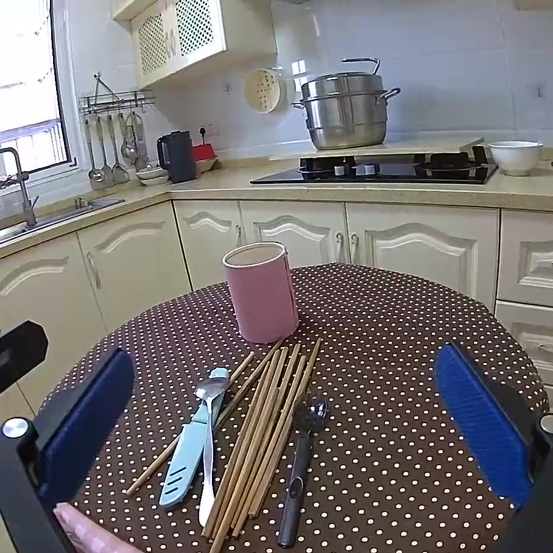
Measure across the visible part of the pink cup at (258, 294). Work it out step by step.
Real size ≈ 7.8 cm
Opposite edges: (232, 300), (292, 287)
Apparent size = √((292 - 232)² + (300 - 287)²) = 61 px
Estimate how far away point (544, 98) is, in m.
0.978
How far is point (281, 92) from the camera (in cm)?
164.5
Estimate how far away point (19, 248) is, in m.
1.024
